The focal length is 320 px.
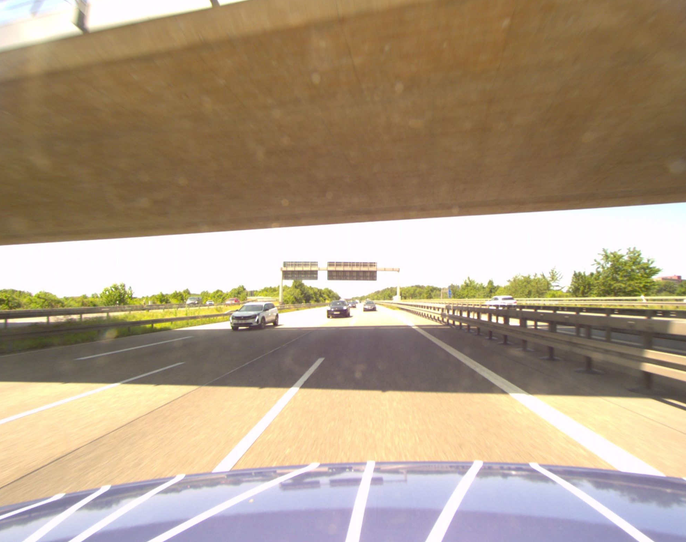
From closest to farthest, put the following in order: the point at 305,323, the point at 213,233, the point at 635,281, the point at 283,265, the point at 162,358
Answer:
the point at 162,358 < the point at 213,233 < the point at 305,323 < the point at 635,281 < the point at 283,265

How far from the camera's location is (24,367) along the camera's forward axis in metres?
10.2

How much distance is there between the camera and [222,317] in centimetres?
3010

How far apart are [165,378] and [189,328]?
1740cm

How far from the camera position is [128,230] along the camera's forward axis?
57.6ft

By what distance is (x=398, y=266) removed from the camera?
58.6 m

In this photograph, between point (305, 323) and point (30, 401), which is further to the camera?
point (305, 323)

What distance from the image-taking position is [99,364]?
9.95 meters

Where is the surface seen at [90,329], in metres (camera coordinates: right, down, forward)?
(-12.22, 2.92, 16.52)

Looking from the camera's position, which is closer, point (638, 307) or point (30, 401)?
point (30, 401)

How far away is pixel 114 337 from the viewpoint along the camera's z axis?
1778cm

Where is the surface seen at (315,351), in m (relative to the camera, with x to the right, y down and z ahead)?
(-0.88, 2.72, 10.49)

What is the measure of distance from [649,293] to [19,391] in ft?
142

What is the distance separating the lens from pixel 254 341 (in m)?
14.1

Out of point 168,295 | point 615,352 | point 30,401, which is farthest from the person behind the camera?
point 168,295

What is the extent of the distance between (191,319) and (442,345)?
21065 millimetres

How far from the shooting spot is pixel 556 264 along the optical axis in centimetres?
4650

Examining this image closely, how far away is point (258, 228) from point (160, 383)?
1080 cm

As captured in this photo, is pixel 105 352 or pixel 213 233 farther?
pixel 213 233

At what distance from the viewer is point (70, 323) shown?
18.6 meters

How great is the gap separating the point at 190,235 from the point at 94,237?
516 centimetres

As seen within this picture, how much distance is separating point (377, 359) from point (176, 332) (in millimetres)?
16513

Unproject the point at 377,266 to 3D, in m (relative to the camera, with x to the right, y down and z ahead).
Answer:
(6.66, -0.77, 58.69)
